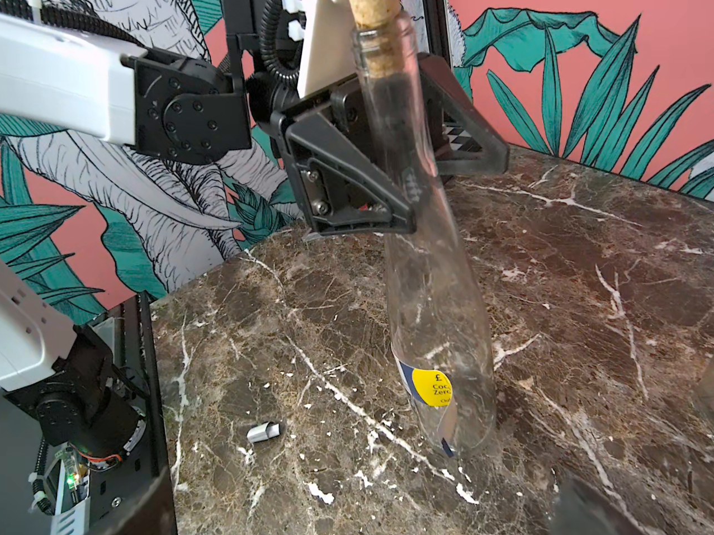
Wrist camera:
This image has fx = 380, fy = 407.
Q1. What is the distance that the fingertips are from the label? (Unit: inches) Leave out the unit.
A1. 7.0

